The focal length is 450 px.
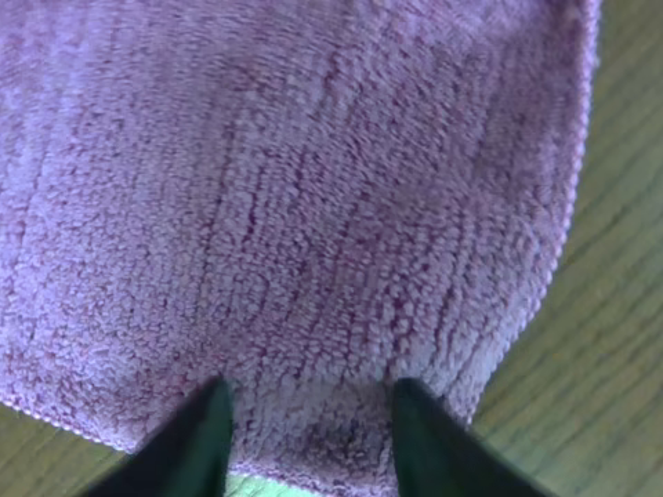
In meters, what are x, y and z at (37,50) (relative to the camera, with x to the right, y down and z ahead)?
(-0.069, -0.046, 0.100)

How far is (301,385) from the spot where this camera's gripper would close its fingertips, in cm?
0.5

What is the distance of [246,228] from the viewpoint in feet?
0.321

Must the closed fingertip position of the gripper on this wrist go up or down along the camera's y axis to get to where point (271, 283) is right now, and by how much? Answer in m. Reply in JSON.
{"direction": "up", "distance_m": 0.027}

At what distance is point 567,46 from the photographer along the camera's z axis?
91mm

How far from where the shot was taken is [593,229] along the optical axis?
0.316 feet

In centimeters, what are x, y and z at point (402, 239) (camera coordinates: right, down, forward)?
(1.5, -0.2, 9.4)

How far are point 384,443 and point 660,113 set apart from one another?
0.293 ft

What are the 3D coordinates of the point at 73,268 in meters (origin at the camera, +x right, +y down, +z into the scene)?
(-0.061, 0.005, 0.102)

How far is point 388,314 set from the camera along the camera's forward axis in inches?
3.70

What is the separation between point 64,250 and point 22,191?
0.017 m

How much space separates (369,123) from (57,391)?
0.095 metres

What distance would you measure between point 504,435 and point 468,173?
5.7 cm

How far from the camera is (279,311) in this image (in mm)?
98

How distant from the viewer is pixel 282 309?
0.098 meters

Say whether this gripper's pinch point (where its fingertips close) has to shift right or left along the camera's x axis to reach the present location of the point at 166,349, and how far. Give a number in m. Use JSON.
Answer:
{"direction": "left", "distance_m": 0.032}

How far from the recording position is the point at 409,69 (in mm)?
94

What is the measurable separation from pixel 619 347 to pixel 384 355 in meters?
0.049

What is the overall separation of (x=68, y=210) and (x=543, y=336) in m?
0.110

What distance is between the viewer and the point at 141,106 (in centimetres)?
9.9

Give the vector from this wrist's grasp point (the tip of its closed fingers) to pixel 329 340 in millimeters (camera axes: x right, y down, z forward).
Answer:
(5, -15, 1)

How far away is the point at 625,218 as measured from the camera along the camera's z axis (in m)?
0.096
